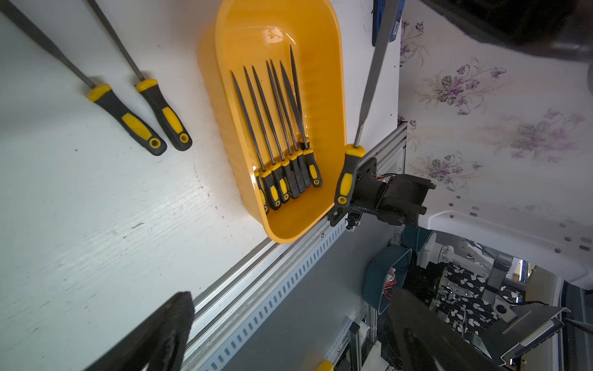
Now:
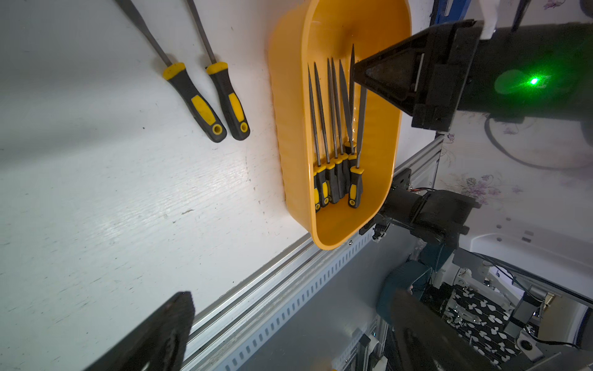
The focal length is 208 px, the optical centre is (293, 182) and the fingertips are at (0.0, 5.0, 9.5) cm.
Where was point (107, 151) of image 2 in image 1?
[39, 177]
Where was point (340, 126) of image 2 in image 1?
[291, 124]
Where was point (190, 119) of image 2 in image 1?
[126, 136]
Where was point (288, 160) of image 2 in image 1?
[236, 164]
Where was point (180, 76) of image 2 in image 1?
[106, 97]
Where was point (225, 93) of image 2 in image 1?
[158, 107]
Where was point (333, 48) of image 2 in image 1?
[270, 50]
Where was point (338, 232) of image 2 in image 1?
[300, 225]
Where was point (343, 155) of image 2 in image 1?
[298, 151]
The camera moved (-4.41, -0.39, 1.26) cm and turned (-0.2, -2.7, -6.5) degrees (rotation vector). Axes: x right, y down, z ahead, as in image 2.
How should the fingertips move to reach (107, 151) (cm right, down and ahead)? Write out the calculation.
Match in image 1: (39, 177)
Lens distortion: small
Without the rotation = (39, 177) rotated by (0.2, 2.7, 6.5) degrees = (64, 150)
Shift in x = 64 - 107 = -43 px
Pixels from centre = 64 - 293 = -229 px
Depth = (focal length * move right - pixels from centre * move ahead) / shift = (208 * (-4.41) - (-229) * 1.26) / (-43) = (-917.28 - (-288.54)) / (-43) = -628.74 / (-43) = 14.6 cm
Right of the camera ~ -13.1 cm
Down from the camera ~ -2.0 cm
From the fingertips = (right, down, depth) - fingertips = (-13.1, -2.0, 14.6) - (0.0, 5.0, 9.5) = (-13.1, -7.0, 5.1) cm
Would closing now pinch that exact spot? no
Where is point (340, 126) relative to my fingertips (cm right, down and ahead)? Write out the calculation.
Match in image 1: (291, 124)
Lens distortion: small
Without the rotation = (291, 124) rotated by (0.2, 2.7, 6.5) degrees = (307, 124)
Shift in x = 307 - 340 = -33 px
Pixels from centre = 307 - 293 = 14 px
Depth = (focal length * move right - pixels from centre * move ahead) / shift = (208 * (-4.41) - 14 * 1.26) / (-33) = (-917.28 - 17.64) / (-33) = -934.92 / (-33) = 28.3 cm
Right of the camera ~ 6.5 cm
Down from the camera ~ -7.2 cm
From the fingertips = (right, down, depth) - fingertips = (6.5, -7.2, 28.3) - (0.0, 5.0, 9.5) = (6.5, -12.2, 18.8) cm
Would closing now pinch that exact spot? no
